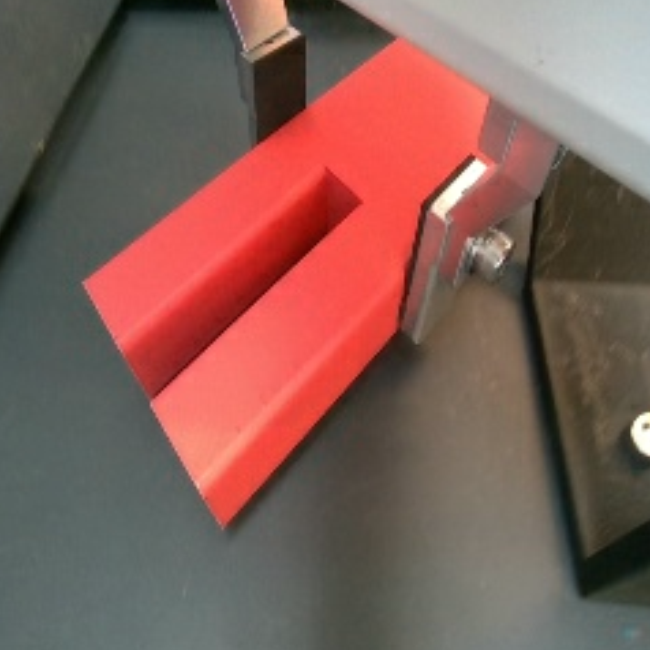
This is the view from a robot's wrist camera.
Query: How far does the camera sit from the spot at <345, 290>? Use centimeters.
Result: 12.7 cm
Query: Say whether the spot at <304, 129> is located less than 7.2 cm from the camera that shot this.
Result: No
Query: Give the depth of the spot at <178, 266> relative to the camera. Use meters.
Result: 0.133 m
